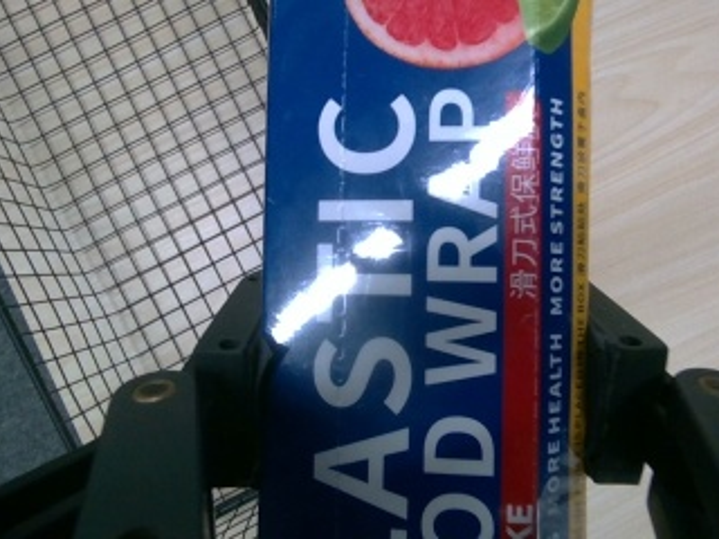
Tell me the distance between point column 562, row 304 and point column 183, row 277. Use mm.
roughly 230 millimeters

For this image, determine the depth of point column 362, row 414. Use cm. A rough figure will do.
About 8 centimeters.

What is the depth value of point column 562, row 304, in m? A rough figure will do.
It's 0.07 meters away.

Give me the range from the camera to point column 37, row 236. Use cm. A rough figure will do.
Roughly 26 centimeters.

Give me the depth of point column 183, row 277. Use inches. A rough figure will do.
10 inches from the camera.

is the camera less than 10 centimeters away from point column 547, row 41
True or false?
true

